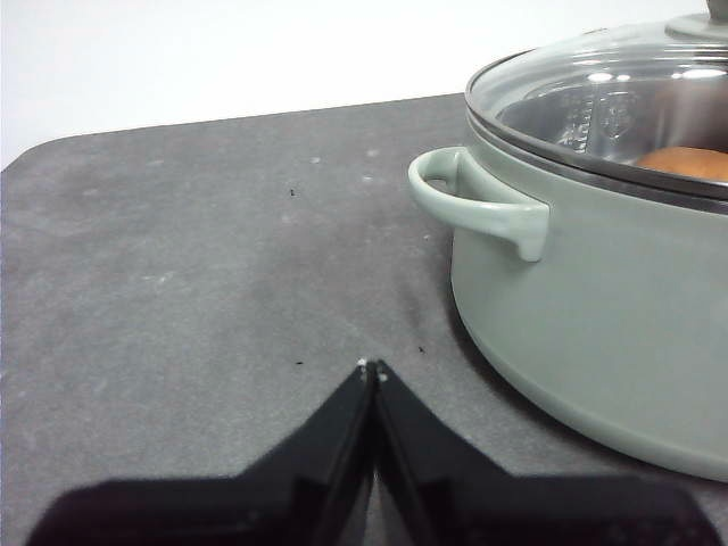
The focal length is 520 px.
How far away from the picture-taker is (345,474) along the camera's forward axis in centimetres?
8.4

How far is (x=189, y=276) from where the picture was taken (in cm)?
39.5

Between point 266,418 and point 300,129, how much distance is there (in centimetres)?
48.0

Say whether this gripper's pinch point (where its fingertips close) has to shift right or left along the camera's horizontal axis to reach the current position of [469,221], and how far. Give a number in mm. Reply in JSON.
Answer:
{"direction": "right", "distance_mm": 38}

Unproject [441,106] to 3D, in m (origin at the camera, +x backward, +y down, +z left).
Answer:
(-0.703, -0.228, -0.094)

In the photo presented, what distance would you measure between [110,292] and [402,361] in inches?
8.99

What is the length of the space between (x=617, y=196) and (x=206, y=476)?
213 millimetres

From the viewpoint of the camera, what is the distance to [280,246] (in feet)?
1.390

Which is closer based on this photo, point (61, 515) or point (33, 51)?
point (61, 515)

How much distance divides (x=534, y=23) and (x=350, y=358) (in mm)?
641

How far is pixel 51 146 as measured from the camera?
2.267ft

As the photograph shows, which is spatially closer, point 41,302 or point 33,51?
point 41,302

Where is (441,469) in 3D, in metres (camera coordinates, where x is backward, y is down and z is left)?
(-0.079, 0.030, -0.011)

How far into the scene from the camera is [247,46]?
0.699m

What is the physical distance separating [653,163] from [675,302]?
5.75 inches

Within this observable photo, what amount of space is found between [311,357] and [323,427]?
221 millimetres

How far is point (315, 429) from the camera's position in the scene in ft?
0.305

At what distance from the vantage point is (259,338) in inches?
13.00

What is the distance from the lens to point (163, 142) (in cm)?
66.6

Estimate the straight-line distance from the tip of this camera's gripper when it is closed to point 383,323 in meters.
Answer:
0.201

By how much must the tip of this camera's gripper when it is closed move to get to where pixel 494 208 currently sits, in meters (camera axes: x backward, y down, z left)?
(-0.065, -0.052, -0.047)

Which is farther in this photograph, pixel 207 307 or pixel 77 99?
pixel 77 99

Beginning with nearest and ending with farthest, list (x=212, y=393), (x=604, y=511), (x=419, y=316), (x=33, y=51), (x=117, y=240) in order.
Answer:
(x=604, y=511) → (x=212, y=393) → (x=419, y=316) → (x=117, y=240) → (x=33, y=51)

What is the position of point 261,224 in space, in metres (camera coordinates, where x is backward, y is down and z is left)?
(-0.459, -0.044, 0.099)

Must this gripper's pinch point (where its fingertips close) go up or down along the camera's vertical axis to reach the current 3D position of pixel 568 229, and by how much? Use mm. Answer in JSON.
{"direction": "up", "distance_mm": 43}

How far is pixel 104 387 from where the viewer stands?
302 mm

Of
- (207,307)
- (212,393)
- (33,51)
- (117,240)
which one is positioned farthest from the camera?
(33,51)
